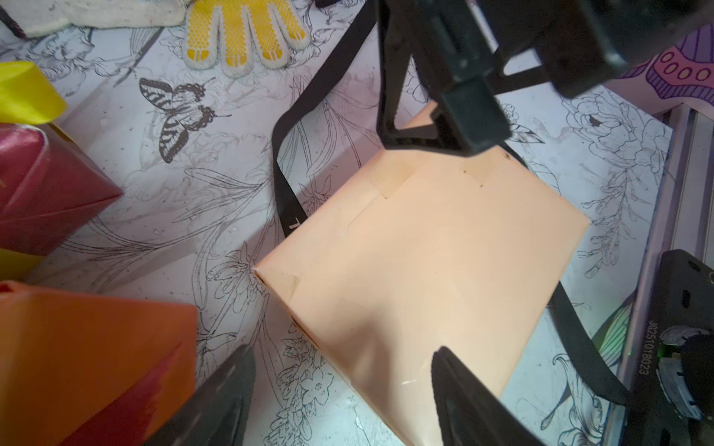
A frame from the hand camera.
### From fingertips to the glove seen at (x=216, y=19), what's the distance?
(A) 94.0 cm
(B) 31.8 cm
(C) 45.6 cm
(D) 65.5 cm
B

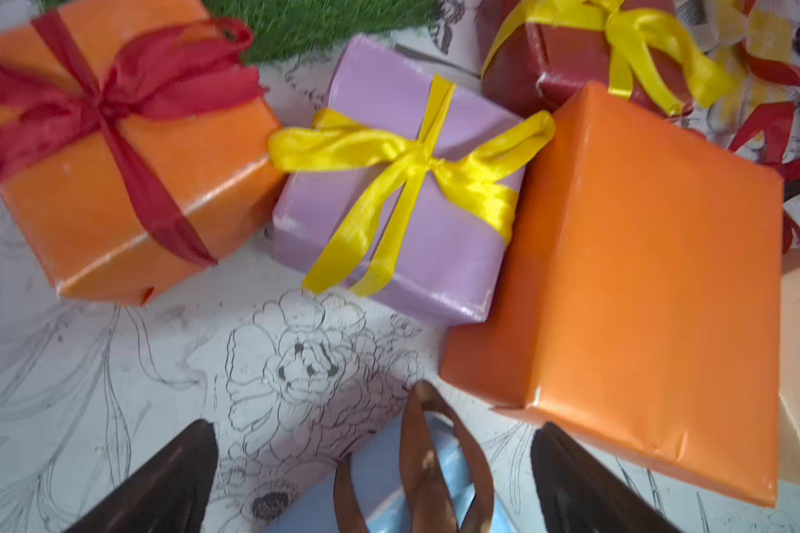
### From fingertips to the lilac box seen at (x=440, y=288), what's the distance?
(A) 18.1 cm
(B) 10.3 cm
B

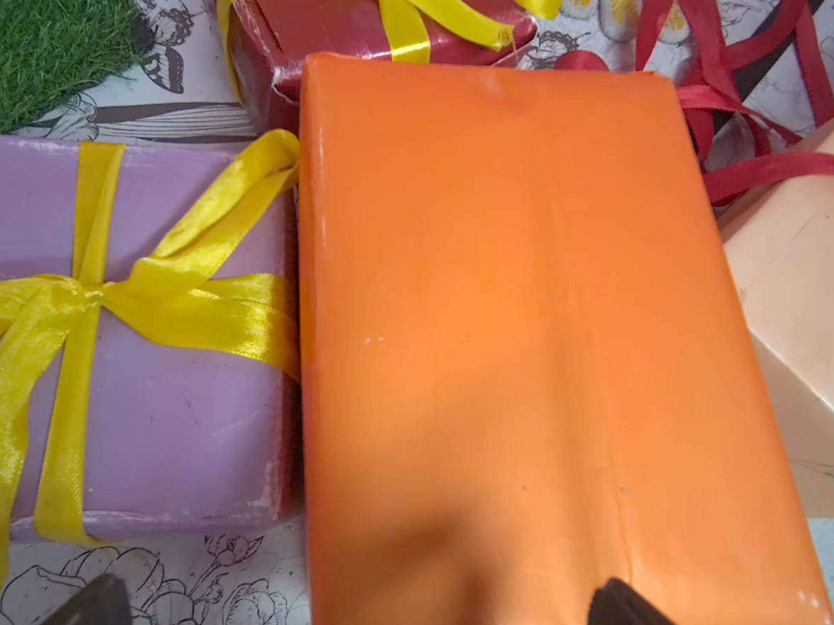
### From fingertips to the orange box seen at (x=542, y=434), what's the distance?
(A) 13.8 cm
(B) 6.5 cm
B

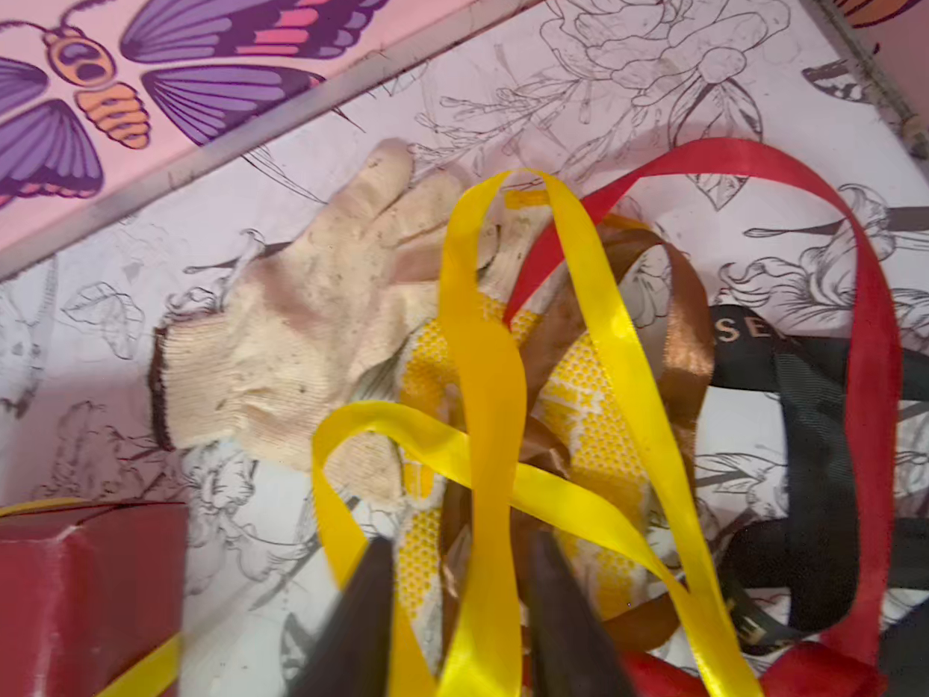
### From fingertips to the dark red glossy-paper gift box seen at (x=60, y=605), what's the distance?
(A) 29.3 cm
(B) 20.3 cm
B

